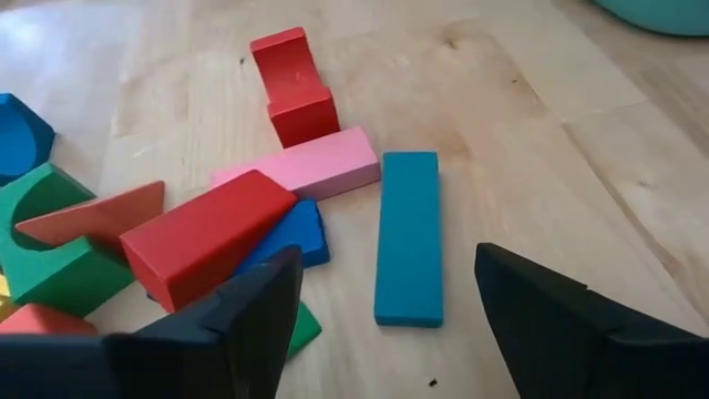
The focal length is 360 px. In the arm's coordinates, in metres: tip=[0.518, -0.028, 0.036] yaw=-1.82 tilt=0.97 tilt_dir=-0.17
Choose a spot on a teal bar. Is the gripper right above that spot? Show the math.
Teal bar: pixel (409, 237)
Going straight down, the gripper lands at: (393, 293)
Error right in the picture ≈ 0.007 m
Error up in the picture ≈ 0.021 m
Picture right, in the arm's axes = (cos(yaw), sin(yaw)) = (cos(-1.82), sin(-1.82)) = (-0.247, -0.969)
Picture up, in the arm's axes = (-sin(yaw), cos(yaw)) = (0.969, -0.247)
Move = error right * picture right + error up * picture up = 0.007 * (-0.247, -0.969) + 0.021 * (0.969, -0.247) = (0.019, -0.012) m
Target = tip + move = (0.518, -0.028) + (0.019, -0.012) = (0.537, -0.040) m
Distance to move = sqrt(0.019^2 + (-0.012)^2) = 0.022 m
Lined up (within 0.02 m)? 0.022 >= 0.02, so no
